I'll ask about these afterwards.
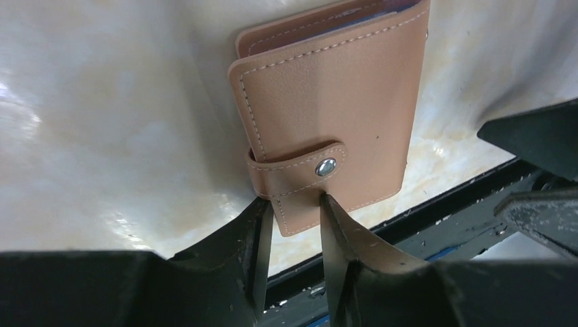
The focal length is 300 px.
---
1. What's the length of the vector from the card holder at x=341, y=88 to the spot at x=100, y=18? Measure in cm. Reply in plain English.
The spot at x=100, y=18 lies at a distance from the card holder at x=341, y=88 of about 7.6 cm.
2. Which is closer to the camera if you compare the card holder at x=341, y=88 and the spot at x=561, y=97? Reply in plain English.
Out of the card holder at x=341, y=88 and the spot at x=561, y=97, closest to the camera is the card holder at x=341, y=88.
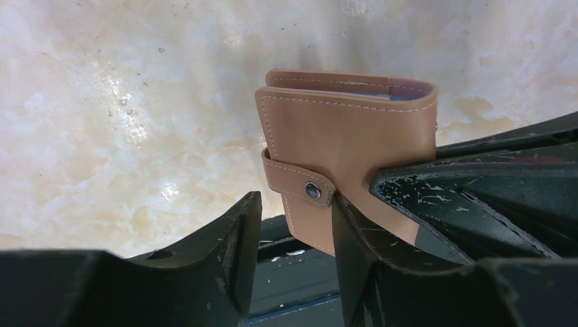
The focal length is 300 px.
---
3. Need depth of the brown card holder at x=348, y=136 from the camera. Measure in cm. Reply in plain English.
By my estimate, the brown card holder at x=348, y=136 is 12.3 cm from the camera.
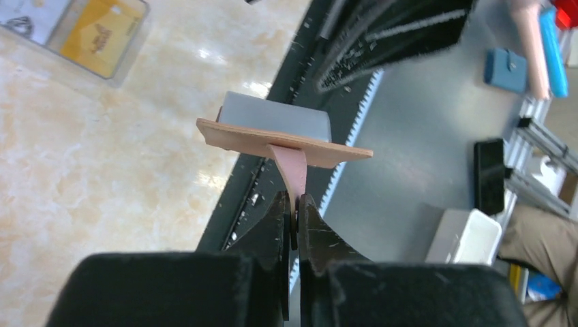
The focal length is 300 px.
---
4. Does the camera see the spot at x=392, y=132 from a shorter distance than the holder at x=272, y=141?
Nope.
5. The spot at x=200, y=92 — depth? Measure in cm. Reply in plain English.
The spot at x=200, y=92 has a depth from the camera of 40.1 cm.
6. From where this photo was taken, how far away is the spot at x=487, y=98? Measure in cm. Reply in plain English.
The depth of the spot at x=487, y=98 is 61.7 cm.
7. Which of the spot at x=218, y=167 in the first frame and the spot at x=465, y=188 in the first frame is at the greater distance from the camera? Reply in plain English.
Seen from the camera, of the spot at x=218, y=167 in the first frame and the spot at x=465, y=188 in the first frame the further one is the spot at x=465, y=188 in the first frame.
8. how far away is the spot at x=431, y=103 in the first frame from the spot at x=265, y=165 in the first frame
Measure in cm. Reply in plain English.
Taking depth into account, the spot at x=265, y=165 in the first frame and the spot at x=431, y=103 in the first frame are 10.5 cm apart.
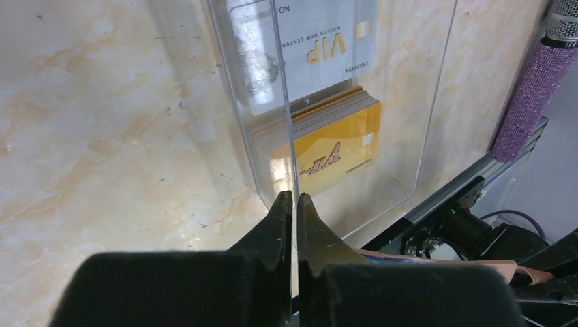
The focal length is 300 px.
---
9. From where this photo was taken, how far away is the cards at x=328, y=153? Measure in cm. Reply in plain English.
Looking through the camera, the cards at x=328, y=153 are about 19.0 cm away.
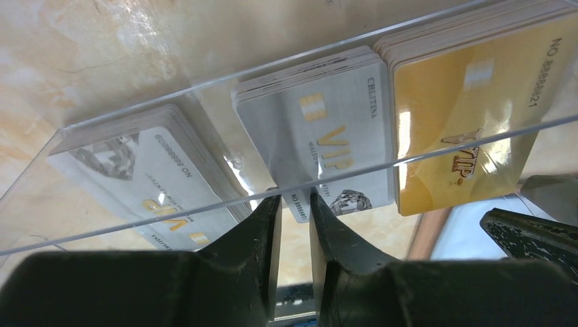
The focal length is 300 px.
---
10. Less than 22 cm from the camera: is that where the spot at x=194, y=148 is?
Yep.
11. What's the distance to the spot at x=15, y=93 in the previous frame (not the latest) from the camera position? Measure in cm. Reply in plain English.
The image puts the spot at x=15, y=93 in the previous frame (not the latest) at a depth of 11.2 cm.
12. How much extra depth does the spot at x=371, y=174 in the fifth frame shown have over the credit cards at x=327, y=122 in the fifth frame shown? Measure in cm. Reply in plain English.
The front-to-back separation from the credit cards at x=327, y=122 in the fifth frame shown back to the spot at x=371, y=174 in the fifth frame shown is 2.4 cm.
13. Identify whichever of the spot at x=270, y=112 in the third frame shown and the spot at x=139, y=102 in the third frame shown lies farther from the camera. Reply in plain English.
Of the spot at x=270, y=112 in the third frame shown and the spot at x=139, y=102 in the third frame shown, the more remote from the camera is the spot at x=139, y=102 in the third frame shown.
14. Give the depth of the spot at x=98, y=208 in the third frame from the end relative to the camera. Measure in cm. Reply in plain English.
The image puts the spot at x=98, y=208 in the third frame from the end at a depth of 36.3 cm.
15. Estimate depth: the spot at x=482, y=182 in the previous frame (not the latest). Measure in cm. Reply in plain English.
The spot at x=482, y=182 in the previous frame (not the latest) appears at a camera distance of 50.6 cm.
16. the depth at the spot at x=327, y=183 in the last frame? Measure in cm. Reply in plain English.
The spot at x=327, y=183 in the last frame is at a depth of 13.9 cm.
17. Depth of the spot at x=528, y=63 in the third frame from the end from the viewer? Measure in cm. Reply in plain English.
The distance between the lens and the spot at x=528, y=63 in the third frame from the end is 63.5 cm.
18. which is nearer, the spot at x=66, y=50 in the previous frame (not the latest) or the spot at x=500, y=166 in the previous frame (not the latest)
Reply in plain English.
Of the two, the spot at x=66, y=50 in the previous frame (not the latest) and the spot at x=500, y=166 in the previous frame (not the latest), the one nearest the camera is the spot at x=66, y=50 in the previous frame (not the latest).
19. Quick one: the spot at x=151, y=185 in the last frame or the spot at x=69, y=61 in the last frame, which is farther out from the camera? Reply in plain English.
Of the two, the spot at x=69, y=61 in the last frame and the spot at x=151, y=185 in the last frame, the farther is the spot at x=151, y=185 in the last frame.
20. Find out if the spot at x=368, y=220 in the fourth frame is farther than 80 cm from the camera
Nope.
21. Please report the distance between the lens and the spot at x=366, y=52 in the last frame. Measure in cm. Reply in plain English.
Seen from the camera, the spot at x=366, y=52 in the last frame lies at a depth of 10.0 cm.
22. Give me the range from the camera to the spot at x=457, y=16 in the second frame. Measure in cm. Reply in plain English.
From the lens, the spot at x=457, y=16 in the second frame is about 17.7 cm away.
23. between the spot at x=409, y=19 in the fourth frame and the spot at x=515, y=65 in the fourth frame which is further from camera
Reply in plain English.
As for the spot at x=409, y=19 in the fourth frame and the spot at x=515, y=65 in the fourth frame, the farther away is the spot at x=515, y=65 in the fourth frame.
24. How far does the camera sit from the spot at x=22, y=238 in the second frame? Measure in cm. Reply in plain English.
The image puts the spot at x=22, y=238 in the second frame at a depth of 21.3 cm.
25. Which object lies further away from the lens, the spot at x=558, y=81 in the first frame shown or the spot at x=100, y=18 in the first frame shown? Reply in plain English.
Of the spot at x=558, y=81 in the first frame shown and the spot at x=100, y=18 in the first frame shown, the more remote from the camera is the spot at x=558, y=81 in the first frame shown.
